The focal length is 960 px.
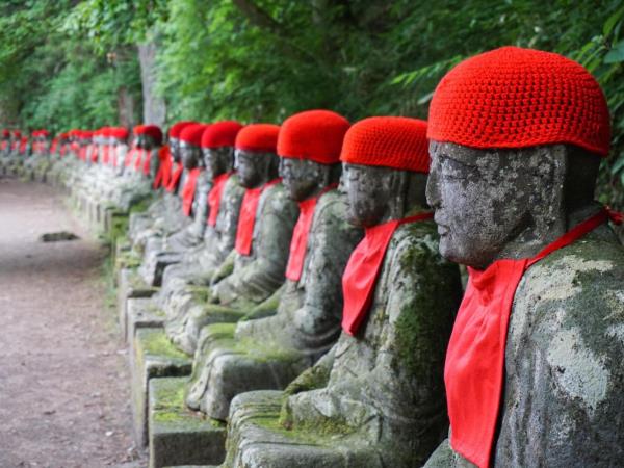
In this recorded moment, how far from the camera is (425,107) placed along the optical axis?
24.8 ft

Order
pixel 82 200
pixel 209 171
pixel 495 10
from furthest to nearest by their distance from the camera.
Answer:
pixel 82 200
pixel 209 171
pixel 495 10

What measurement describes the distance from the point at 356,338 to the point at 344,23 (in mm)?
5900

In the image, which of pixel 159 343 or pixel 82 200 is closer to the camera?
pixel 159 343

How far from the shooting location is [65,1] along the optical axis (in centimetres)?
1220

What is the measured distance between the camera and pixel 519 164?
2.43 m

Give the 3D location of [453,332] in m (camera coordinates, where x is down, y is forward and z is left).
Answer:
(0.28, 2.73, -0.40)

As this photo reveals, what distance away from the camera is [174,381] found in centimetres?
564

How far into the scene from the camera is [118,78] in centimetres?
2273

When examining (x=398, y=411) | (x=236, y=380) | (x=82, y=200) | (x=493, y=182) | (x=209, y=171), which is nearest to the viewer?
(x=493, y=182)

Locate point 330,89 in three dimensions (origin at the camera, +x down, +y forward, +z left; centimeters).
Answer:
(-130, 863, -16)

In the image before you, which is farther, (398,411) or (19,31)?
(19,31)

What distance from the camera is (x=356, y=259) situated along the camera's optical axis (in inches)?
153

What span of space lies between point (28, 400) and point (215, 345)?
2.49m

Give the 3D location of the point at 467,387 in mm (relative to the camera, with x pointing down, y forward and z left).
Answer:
(403, 2514, -409)

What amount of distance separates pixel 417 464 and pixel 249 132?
3421mm

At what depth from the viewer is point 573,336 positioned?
2.15 m

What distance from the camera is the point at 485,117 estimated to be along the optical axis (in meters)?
2.45

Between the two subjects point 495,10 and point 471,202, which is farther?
point 495,10

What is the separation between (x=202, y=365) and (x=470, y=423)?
2.86 m

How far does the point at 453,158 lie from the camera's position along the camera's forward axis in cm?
255

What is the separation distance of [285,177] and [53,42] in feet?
53.4

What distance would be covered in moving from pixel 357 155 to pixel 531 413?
1777mm
